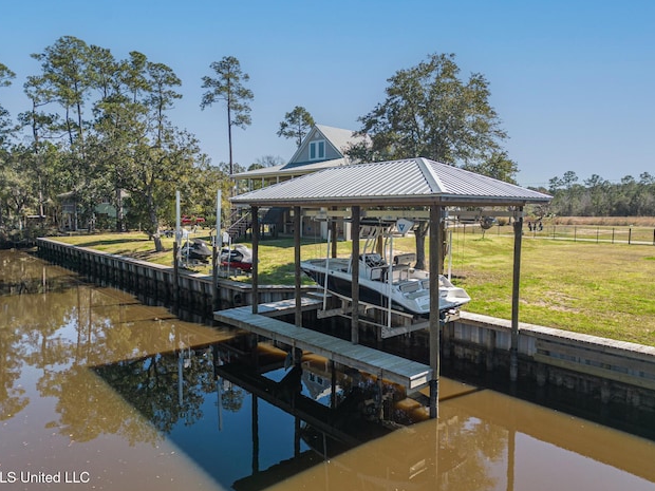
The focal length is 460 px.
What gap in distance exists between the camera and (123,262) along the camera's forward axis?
2216 centimetres

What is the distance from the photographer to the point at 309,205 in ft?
31.6

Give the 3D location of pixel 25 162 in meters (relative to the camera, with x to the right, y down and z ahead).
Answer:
(-24.70, -6.83, 37.55)

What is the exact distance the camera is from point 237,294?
1497 centimetres

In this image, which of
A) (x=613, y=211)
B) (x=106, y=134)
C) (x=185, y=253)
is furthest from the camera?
(x=613, y=211)

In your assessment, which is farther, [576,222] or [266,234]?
[576,222]

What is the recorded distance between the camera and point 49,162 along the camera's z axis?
39.2 meters

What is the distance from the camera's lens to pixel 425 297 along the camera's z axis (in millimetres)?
9680

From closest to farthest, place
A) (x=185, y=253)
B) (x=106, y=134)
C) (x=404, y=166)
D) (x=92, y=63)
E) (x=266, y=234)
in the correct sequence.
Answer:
(x=404, y=166) < (x=185, y=253) < (x=106, y=134) < (x=266, y=234) < (x=92, y=63)

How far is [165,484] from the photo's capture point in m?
6.42

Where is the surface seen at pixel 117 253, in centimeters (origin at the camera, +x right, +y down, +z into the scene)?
(-1122, 45, 2455)

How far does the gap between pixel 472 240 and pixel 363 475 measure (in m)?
20.5

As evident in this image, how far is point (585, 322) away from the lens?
10.2 metres

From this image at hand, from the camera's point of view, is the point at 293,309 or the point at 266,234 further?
the point at 266,234

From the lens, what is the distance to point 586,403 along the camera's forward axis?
8417 mm

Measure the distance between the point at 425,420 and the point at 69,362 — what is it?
29.0 feet

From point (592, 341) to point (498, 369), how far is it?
2.03 metres

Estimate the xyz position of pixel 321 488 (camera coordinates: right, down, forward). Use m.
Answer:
(-0.08, 3.40, 6.43)

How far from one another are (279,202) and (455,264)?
10.1m

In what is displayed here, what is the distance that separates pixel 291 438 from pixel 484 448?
10.5ft

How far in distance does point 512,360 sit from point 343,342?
11.5 ft

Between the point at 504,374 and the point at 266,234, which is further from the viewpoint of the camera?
the point at 266,234

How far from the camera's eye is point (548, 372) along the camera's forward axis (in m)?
9.13
